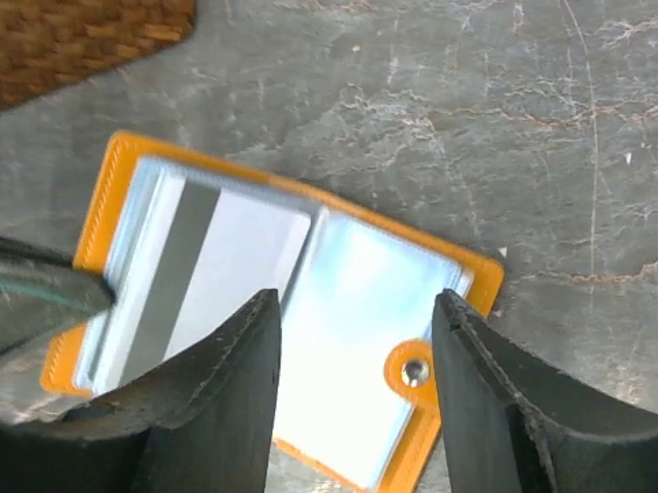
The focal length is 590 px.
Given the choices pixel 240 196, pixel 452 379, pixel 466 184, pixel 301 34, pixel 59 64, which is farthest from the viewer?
pixel 59 64

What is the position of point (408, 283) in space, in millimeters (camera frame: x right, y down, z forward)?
(29, 14, 213)

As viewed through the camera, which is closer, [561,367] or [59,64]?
[561,367]

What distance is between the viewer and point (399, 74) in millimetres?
248

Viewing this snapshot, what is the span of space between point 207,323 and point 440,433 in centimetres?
9.7

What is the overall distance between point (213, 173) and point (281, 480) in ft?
0.426

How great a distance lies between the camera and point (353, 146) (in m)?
0.252

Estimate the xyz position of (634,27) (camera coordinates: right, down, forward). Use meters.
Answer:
(0.117, -0.084, 0.216)

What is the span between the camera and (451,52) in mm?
241

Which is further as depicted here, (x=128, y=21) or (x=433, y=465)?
(x=128, y=21)

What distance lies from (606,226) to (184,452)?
0.192 meters

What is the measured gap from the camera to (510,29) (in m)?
0.233

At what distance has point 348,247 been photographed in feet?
0.705

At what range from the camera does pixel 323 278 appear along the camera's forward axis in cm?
21.7

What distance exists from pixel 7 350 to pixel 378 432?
133 millimetres

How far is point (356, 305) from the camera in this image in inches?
8.50

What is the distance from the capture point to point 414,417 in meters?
0.215

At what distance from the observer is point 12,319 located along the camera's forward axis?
20.8 cm

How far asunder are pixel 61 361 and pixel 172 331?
42 mm

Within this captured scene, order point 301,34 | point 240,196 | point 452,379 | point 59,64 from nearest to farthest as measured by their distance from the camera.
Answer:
point 452,379
point 240,196
point 301,34
point 59,64

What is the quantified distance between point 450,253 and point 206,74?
150mm

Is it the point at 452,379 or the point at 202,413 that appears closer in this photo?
the point at 202,413

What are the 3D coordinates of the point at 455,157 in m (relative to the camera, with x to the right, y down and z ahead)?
(0.052, -0.036, 0.235)
